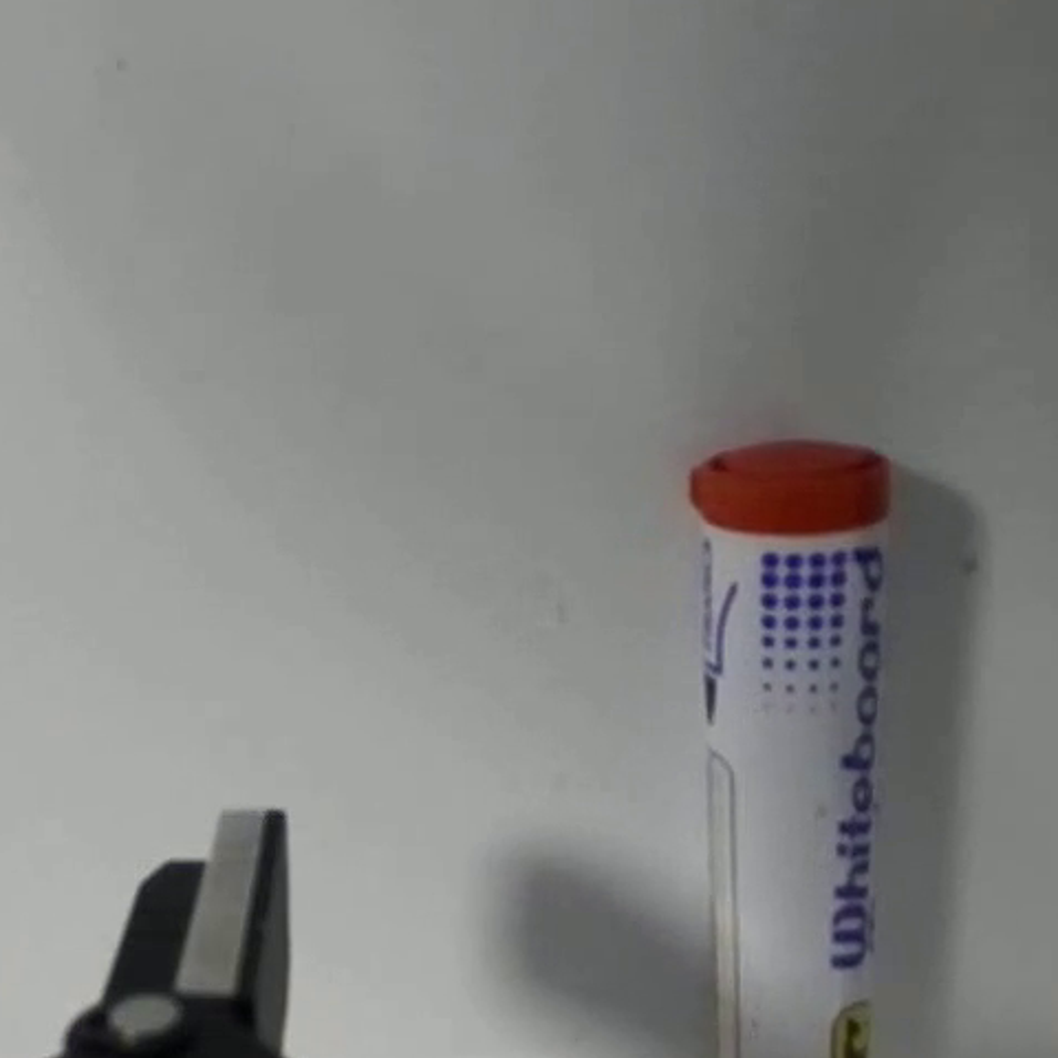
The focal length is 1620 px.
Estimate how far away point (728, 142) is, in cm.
17.5
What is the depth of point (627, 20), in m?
0.171
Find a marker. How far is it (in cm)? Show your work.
Location: (794, 492)
Endpoints: (710, 819), (880, 819)
Size in pixels = 880 - 710 = 170 px
Physical size: about 2.0 cm
Distance from the camera = focal length * physical size / size in pixels = 1620 * 2.0 / 170 = 19.1 cm
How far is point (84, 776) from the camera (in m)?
0.197
